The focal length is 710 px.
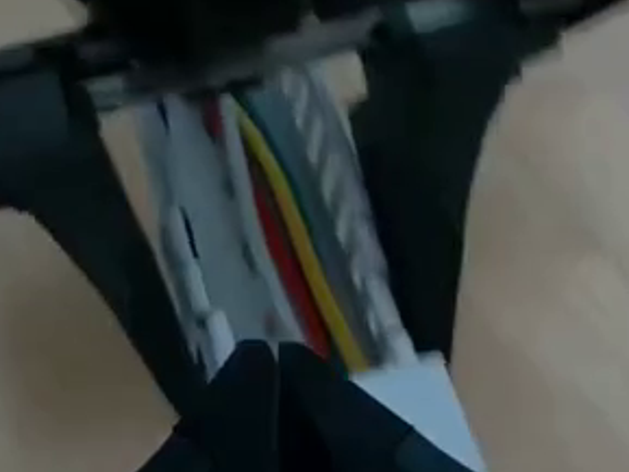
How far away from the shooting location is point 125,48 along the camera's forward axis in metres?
0.150

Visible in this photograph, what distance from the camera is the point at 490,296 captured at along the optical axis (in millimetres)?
222

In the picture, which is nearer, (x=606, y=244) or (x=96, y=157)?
(x=96, y=157)

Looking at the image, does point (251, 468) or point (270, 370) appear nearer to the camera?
point (251, 468)

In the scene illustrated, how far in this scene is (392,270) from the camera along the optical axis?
16.5 cm

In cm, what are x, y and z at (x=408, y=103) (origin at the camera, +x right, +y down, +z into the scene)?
(2.0, -3.0, 16.6)

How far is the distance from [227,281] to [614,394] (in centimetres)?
11.7

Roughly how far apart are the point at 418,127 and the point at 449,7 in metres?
0.028

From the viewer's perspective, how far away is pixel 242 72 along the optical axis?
160mm

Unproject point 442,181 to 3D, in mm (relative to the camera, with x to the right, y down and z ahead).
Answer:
(27, -12, 164)

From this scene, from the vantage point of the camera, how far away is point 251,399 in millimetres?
82

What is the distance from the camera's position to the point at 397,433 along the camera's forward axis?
2.96 inches

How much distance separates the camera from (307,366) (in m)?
0.094

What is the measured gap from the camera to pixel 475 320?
217mm

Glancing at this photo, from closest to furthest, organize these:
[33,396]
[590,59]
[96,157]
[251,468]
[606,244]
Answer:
[251,468], [96,157], [33,396], [606,244], [590,59]

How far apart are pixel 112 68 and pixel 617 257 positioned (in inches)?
6.38

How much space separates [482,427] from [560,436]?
2.1 cm

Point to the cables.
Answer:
(294,227)
